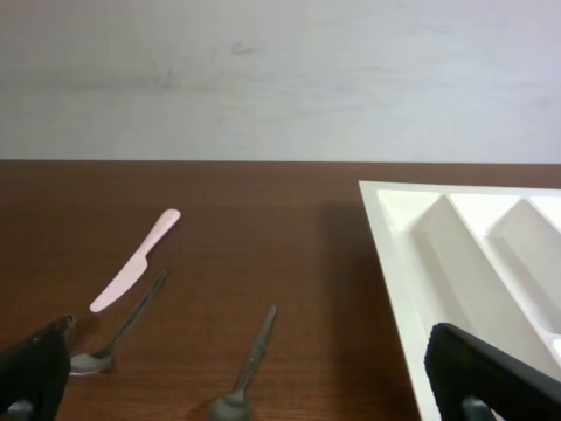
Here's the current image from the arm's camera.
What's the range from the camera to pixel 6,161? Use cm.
59.4 centimeters, roughly.
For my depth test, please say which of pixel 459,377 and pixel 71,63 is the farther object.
The more distant is pixel 71,63.
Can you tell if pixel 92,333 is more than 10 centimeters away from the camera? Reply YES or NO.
YES
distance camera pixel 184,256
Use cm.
Roughly 39.4 centimeters from the viewpoint.
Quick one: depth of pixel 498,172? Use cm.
Maybe 60.4 centimeters.
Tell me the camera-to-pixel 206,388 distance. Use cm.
It's 26.4 centimeters away.
